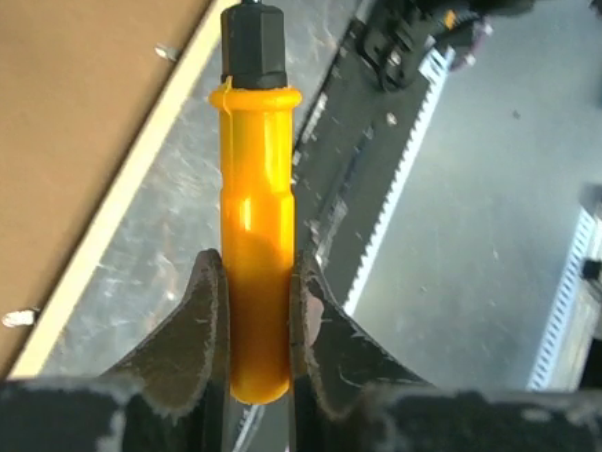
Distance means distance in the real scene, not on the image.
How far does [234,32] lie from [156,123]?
0.905 ft

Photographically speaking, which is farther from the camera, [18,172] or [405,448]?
[18,172]

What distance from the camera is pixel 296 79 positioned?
0.476 metres

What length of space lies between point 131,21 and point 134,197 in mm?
116

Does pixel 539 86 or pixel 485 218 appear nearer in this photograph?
pixel 485 218

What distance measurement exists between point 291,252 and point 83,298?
0.290m

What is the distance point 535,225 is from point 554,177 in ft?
0.231

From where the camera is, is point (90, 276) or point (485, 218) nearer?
point (90, 276)

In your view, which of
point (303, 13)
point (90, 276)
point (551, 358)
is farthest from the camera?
point (551, 358)

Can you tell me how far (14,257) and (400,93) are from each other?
14.37 inches

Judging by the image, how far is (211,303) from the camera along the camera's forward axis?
10.5 centimetres

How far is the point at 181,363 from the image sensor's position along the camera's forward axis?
0.264 ft

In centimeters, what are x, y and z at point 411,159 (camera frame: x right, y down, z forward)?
(10.4, -6.4, 57.2)

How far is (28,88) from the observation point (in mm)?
335

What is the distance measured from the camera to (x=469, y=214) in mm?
640

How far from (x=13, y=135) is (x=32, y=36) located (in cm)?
5.9

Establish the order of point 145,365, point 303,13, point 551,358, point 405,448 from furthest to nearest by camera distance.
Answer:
point 551,358, point 303,13, point 145,365, point 405,448

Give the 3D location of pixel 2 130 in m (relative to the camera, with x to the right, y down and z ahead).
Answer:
(-0.171, -0.055, 0.328)

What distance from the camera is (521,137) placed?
692mm

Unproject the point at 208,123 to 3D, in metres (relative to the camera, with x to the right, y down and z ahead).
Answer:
(-0.068, -0.075, 0.428)

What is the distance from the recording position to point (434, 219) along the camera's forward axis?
23.76 inches

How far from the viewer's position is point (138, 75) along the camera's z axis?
37.7cm

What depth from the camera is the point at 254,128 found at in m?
0.121
